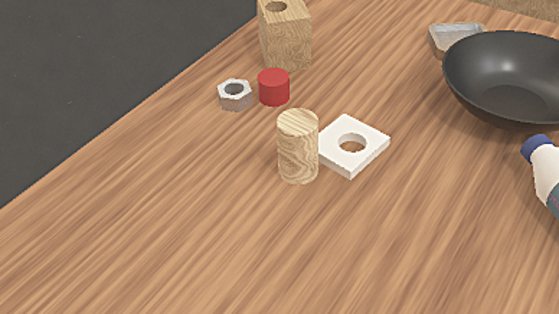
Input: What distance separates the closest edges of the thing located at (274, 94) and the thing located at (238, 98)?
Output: 1.0 cm
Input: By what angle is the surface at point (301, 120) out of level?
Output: 0°
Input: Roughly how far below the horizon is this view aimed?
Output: 44°
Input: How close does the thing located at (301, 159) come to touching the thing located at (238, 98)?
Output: 10.1 cm
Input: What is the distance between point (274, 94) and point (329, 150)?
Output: 11.0 cm
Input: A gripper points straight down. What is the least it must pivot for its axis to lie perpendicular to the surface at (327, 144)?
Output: 0°
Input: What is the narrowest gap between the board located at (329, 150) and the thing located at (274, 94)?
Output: 7.4 cm
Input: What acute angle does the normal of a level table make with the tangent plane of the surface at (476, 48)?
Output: 31°
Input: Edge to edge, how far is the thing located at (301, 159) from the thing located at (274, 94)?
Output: 9.1 cm
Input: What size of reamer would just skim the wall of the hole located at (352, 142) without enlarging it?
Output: 3.2 cm
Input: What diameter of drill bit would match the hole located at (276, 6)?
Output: 2.8 cm
